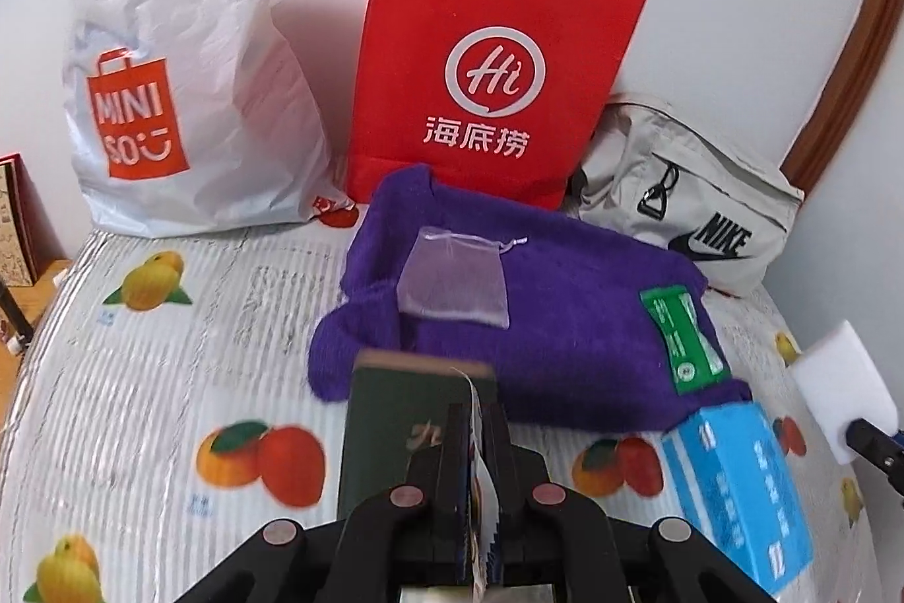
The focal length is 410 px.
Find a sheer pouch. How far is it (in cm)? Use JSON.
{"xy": [455, 280], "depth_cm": 33.2}
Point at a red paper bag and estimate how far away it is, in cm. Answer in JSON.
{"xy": [489, 78], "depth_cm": 30.3}
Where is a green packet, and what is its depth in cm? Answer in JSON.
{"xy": [684, 339], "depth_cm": 36.0}
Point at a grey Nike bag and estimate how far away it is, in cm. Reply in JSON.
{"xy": [684, 207], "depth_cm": 39.5}
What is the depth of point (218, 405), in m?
0.22
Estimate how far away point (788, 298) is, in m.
0.60
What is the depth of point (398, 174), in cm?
35.6
